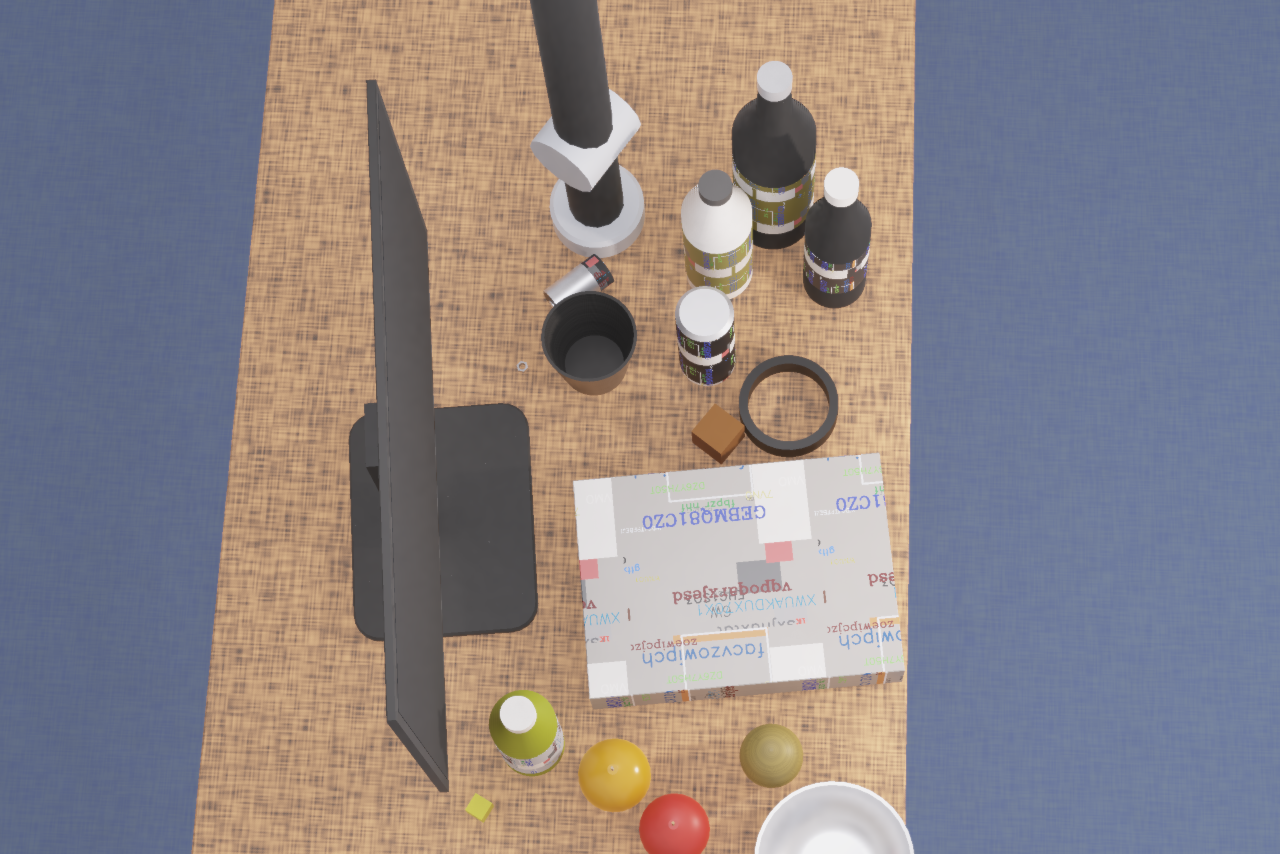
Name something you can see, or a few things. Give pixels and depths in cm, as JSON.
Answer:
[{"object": "box", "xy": [737, 581], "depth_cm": 224.6}, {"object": "cube", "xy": [479, 807], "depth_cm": 222.8}]

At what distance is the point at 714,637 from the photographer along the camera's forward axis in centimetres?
223.2

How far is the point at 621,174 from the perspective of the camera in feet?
7.832

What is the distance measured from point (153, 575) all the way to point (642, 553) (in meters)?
0.993

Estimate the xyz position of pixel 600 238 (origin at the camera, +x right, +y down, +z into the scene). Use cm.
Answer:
(-3.7, -17.9, 236.8)

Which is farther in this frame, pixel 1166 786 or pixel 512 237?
pixel 1166 786

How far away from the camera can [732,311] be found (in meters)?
2.237

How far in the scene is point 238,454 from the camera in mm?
2357

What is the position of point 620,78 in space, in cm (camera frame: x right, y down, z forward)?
(-1.9, -34.3, 245.6)

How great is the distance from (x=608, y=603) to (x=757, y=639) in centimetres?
13.8

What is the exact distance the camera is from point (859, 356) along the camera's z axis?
2357 mm

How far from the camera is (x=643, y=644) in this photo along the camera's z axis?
2233 millimetres

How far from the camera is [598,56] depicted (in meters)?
2.054

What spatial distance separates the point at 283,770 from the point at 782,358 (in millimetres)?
595

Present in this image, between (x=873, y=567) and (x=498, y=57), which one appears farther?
(x=498, y=57)

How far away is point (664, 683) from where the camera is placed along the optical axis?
2.221 meters

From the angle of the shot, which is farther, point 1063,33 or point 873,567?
point 1063,33

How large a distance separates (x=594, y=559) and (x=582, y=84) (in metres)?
0.444
